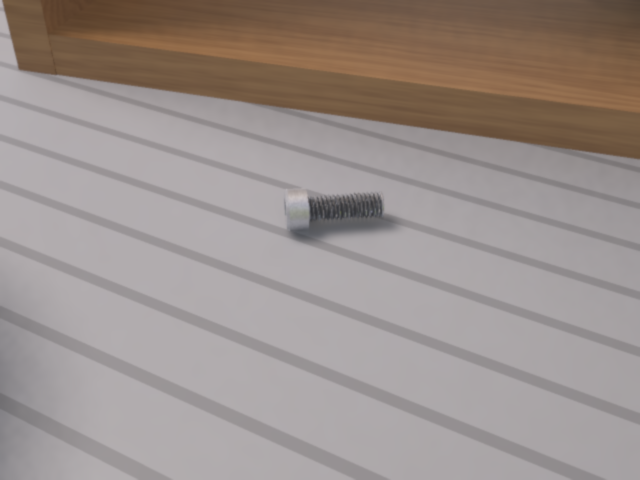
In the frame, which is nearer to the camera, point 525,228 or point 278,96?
point 525,228

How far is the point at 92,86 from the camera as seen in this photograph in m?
0.309

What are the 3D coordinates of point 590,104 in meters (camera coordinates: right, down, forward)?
(0.090, -0.045, 0.263)

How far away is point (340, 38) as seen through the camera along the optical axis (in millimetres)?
305

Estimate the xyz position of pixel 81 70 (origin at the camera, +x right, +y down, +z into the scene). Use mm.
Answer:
(-94, -67, 312)

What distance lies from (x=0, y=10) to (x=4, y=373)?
242mm

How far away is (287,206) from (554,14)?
0.168 meters

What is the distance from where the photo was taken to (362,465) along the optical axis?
0.551 ft

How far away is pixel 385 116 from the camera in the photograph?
0.286m

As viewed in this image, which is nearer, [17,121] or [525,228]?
[525,228]

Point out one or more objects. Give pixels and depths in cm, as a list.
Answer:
- bolt [328,207]: 23.0 cm

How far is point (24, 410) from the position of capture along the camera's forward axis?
0.588 ft

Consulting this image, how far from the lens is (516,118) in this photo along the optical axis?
272 mm

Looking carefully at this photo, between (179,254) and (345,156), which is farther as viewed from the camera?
(345,156)

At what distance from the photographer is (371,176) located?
0.258 meters

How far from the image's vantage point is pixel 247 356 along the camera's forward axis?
193mm

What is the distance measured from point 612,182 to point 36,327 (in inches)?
7.14

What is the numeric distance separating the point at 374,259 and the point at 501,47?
0.121 m
